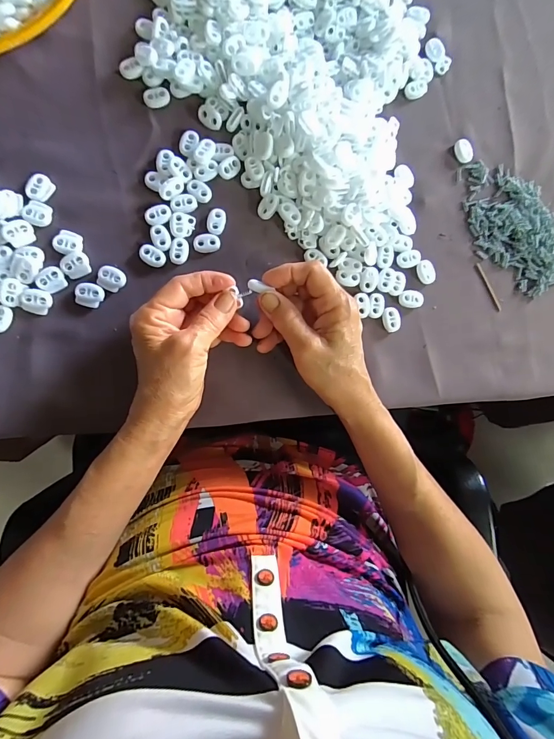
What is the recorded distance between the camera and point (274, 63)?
0.322 meters

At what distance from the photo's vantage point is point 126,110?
32.3 cm

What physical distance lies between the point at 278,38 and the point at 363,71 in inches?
3.19

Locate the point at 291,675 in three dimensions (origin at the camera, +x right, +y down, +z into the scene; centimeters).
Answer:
(0.6, 13.2, 16.1)

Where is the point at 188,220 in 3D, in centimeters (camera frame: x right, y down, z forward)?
(-7.6, -12.9, 32.2)

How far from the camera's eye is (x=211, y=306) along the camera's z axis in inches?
10.88

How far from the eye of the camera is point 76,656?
0.726 ft

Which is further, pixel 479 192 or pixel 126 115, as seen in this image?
pixel 479 192

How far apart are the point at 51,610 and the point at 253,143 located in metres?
0.394

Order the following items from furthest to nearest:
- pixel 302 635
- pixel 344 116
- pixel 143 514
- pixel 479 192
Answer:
pixel 479 192 > pixel 344 116 > pixel 143 514 > pixel 302 635

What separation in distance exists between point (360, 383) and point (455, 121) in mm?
295

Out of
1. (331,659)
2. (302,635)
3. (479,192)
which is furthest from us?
(479,192)

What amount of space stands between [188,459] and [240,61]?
1.161 ft

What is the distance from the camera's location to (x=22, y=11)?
293mm

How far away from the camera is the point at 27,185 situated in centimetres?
30.5

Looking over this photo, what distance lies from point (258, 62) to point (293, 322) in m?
0.236

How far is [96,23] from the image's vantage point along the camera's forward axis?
0.325 m

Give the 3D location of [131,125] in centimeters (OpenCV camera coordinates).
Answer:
(-12.6, -21.2, 32.3)

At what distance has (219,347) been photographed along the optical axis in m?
0.315

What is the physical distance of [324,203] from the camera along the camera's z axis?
0.325 metres

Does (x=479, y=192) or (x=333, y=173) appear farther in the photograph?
(x=479, y=192)

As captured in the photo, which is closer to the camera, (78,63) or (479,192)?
(78,63)

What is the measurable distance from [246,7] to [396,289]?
0.908 feet
